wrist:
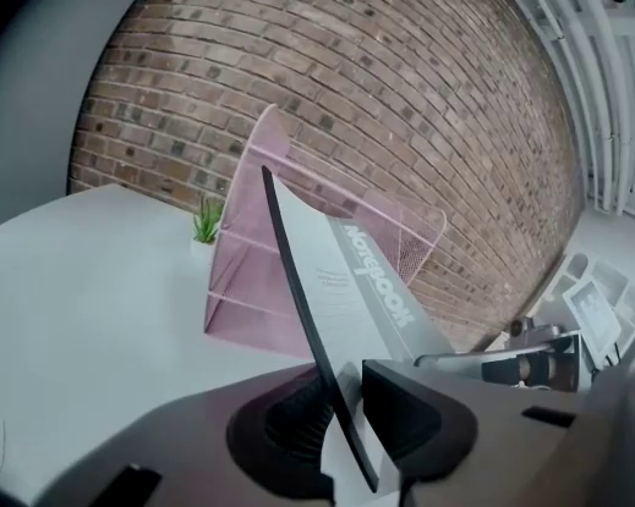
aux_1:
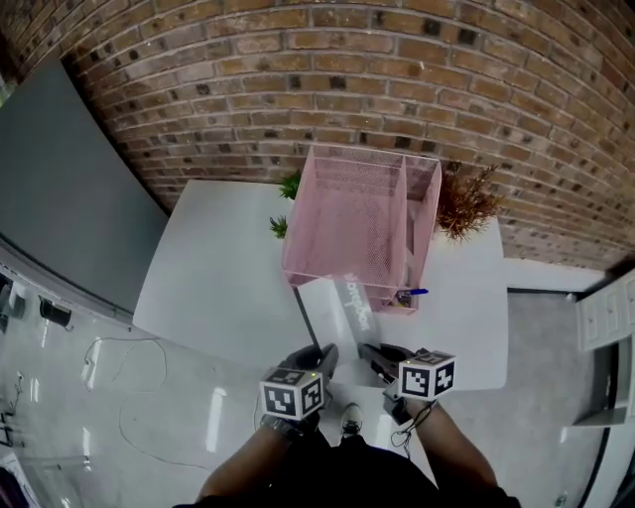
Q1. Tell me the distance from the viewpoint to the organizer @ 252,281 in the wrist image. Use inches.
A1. The organizer @ 252,281 in the wrist image lies at roughly 9.4 in from the camera.

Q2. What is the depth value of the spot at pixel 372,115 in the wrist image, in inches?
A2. Seen from the camera, the spot at pixel 372,115 in the wrist image lies at a depth of 18.7 in.

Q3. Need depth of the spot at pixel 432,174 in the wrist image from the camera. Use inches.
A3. Judging by eye, the spot at pixel 432,174 in the wrist image is 22.3 in from the camera.

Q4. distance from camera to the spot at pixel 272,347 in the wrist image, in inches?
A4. Measured from the camera, the spot at pixel 272,347 in the wrist image is 10.2 in away.

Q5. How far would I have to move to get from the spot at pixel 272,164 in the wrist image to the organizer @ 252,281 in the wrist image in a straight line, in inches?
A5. The distance of the spot at pixel 272,164 in the wrist image from the organizer @ 252,281 in the wrist image is about 5.8 in.

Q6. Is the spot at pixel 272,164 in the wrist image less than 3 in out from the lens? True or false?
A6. false

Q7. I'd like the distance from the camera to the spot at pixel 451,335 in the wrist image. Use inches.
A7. In camera coordinates, the spot at pixel 451,335 in the wrist image has a depth of 41.6 in.

